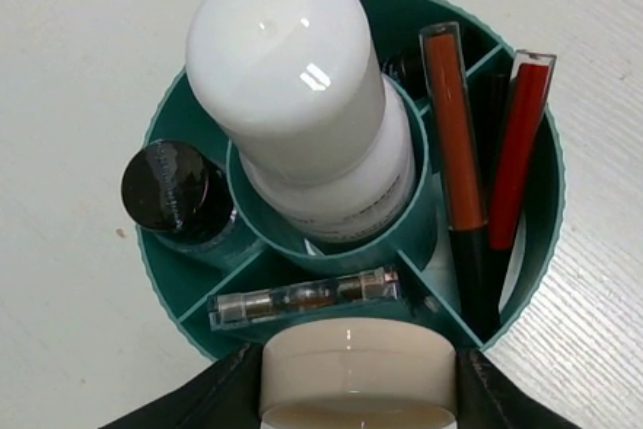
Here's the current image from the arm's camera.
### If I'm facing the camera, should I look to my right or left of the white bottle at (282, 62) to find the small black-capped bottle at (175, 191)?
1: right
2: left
1

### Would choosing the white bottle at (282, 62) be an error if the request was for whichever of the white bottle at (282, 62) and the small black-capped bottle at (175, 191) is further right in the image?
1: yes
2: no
2

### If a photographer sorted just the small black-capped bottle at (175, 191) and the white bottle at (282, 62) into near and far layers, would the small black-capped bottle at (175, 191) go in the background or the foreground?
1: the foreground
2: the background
2

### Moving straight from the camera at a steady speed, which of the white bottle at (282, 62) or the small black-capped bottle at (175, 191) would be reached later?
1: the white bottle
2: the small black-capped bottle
2

